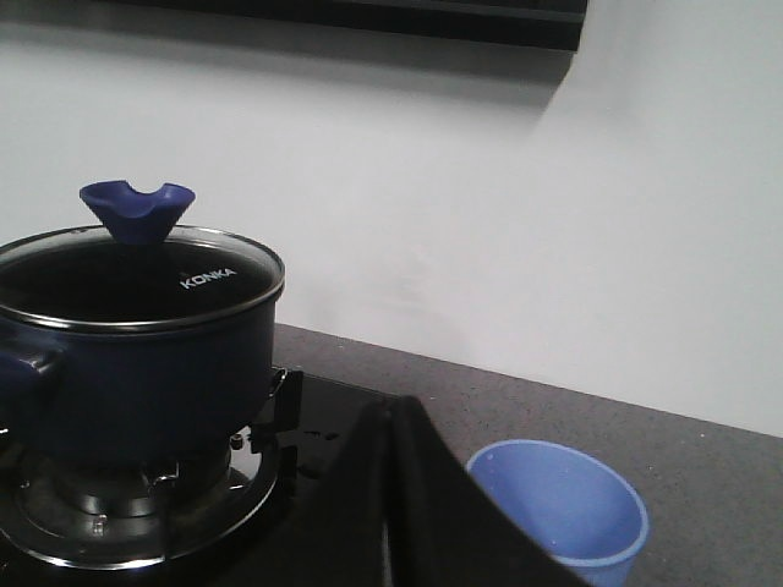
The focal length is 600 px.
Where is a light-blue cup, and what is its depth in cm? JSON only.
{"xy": [567, 500], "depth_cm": 31.4}
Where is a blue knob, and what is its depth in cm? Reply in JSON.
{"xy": [137, 217], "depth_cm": 33.7}
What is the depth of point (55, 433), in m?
0.303
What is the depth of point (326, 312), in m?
0.649
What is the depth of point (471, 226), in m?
0.571
